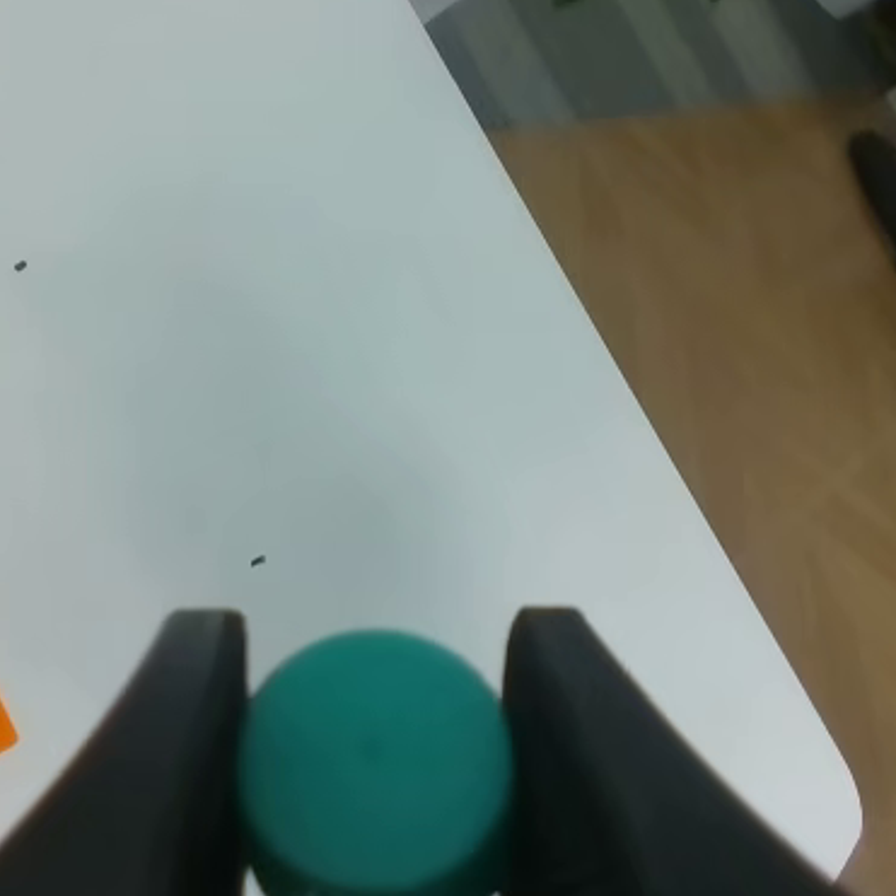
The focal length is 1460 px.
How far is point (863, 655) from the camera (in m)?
2.416
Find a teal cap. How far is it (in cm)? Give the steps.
Pixel: (377, 776)
Endpoints: (240, 780), (513, 780)
Size in the image = 513 - 240 = 273 px
Physical size ≈ 2.0 cm
Distance from the camera = focal length · physical size / size in the image = 1460 · 2.0 / 273 = 10.7 cm
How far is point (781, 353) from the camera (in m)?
2.793
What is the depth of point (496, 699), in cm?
11.1
